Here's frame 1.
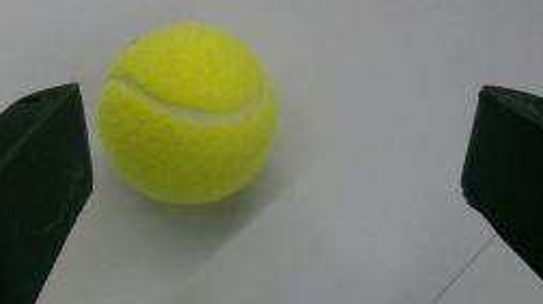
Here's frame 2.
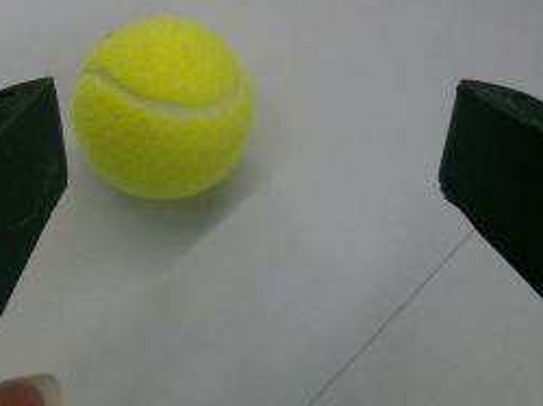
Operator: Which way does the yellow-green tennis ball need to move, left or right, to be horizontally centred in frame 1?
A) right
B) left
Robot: A) right
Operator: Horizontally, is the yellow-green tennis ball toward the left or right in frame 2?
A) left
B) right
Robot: A) left
